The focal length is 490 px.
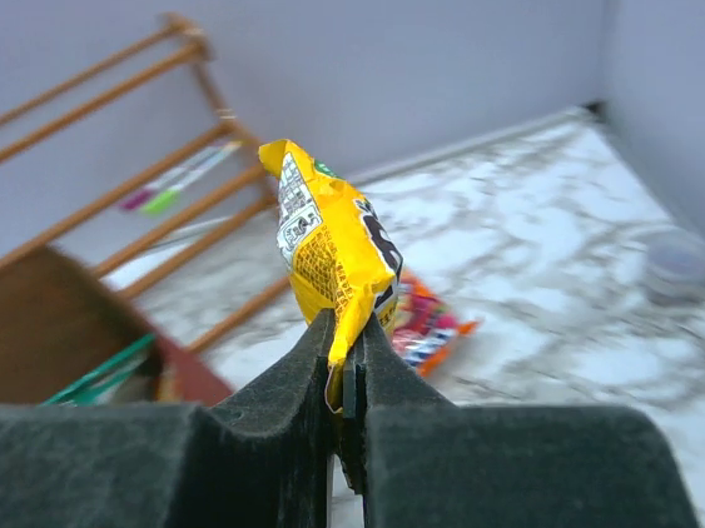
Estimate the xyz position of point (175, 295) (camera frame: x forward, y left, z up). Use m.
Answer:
(0.698, 0.247, -0.045)

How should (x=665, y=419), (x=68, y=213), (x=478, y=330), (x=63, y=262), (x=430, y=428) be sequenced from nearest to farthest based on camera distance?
(x=430, y=428) < (x=63, y=262) < (x=665, y=419) < (x=478, y=330) < (x=68, y=213)

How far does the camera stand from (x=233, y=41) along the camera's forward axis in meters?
0.60

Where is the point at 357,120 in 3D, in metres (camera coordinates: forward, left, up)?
(0.698, -0.007, 0.204)

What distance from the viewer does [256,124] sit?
681 millimetres

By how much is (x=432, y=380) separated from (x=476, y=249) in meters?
0.18

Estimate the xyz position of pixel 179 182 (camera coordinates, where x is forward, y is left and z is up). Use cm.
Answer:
(58.3, 20.3, 9.6)

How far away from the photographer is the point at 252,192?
76.6cm

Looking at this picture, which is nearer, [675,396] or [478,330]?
[675,396]

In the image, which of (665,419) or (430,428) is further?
(665,419)

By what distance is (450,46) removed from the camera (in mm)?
638

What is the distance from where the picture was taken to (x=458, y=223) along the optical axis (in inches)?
25.15

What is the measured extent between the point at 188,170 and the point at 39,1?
0.23 meters

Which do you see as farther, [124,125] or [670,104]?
[124,125]

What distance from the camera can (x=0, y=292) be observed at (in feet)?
1.08

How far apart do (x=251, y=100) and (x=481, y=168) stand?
0.33 metres

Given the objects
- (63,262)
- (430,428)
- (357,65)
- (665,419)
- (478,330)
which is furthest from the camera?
(357,65)

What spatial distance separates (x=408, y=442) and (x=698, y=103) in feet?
2.11

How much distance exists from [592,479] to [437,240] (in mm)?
608

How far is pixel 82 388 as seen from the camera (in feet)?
1.28

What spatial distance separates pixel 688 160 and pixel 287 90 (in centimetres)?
50.2

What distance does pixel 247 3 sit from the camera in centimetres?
56.9

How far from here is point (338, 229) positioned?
0.15 m
